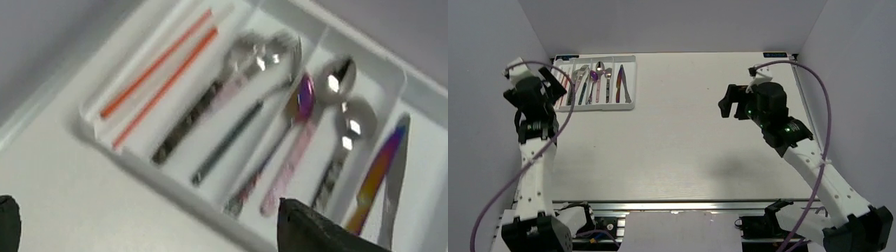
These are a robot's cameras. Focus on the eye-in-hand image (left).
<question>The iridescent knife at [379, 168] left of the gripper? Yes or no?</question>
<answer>no</answer>
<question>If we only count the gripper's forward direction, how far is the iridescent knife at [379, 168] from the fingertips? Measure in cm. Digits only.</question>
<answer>22.3</answer>
